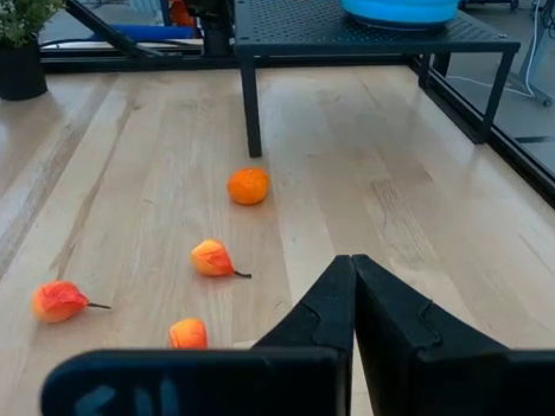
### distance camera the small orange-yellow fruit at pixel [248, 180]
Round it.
It's roughly 39 cm from the lens.

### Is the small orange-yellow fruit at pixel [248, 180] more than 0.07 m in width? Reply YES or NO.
NO

